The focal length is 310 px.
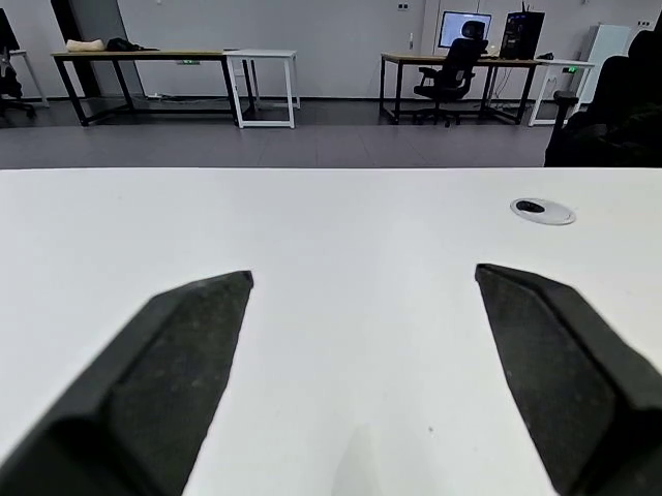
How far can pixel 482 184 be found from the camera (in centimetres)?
40.0

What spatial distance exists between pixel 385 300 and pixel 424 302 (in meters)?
0.029

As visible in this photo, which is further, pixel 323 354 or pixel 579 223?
pixel 579 223

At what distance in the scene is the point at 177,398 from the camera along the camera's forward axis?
0.204 feet

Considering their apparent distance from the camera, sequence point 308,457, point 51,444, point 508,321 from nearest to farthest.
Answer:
point 51,444, point 508,321, point 308,457

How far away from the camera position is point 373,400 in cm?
16.8

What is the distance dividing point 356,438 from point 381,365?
0.147 ft

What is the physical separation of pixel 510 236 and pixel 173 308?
32.2 cm

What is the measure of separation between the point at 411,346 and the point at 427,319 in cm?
2.8

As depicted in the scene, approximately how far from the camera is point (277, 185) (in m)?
0.387

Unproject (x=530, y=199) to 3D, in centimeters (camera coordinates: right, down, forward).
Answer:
(22.5, -7.6, 36.8)

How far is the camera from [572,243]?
0.996 ft

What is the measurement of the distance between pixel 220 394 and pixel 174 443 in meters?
0.018

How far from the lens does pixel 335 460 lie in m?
0.143

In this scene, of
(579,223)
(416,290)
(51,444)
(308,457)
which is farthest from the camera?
(579,223)

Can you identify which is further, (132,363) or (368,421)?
(368,421)

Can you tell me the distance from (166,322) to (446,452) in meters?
0.143

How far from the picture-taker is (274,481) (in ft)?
0.446

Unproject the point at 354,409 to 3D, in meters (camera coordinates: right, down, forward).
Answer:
(0.008, 0.076, 0.164)

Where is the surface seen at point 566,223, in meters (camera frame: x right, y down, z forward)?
(0.240, -0.043, 0.330)

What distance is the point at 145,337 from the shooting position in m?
0.058

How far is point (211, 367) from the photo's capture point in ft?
0.243

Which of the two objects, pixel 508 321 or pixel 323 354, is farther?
pixel 323 354
